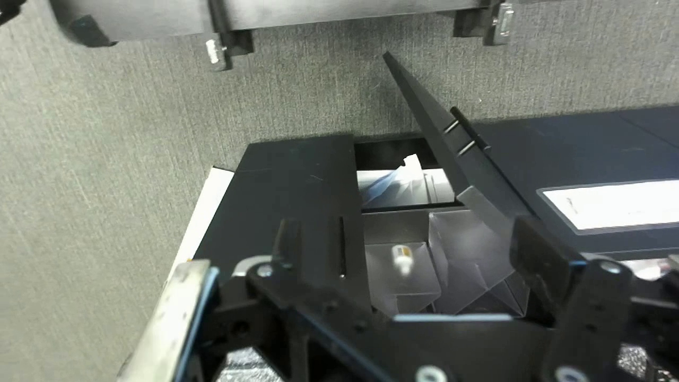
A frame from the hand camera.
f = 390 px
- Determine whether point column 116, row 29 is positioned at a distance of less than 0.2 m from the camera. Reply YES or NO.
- NO
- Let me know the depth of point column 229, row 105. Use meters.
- I'd estimate 1.27 m.
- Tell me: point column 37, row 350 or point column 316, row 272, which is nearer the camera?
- point column 316, row 272
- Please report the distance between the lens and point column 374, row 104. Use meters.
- 1.27 m, roughly.
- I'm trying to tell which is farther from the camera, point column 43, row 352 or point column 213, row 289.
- Point column 43, row 352 is farther.
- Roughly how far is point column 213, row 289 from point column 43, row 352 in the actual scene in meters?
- I'd say 2.32 m.
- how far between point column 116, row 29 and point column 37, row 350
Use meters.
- I'd say 2.08 m.
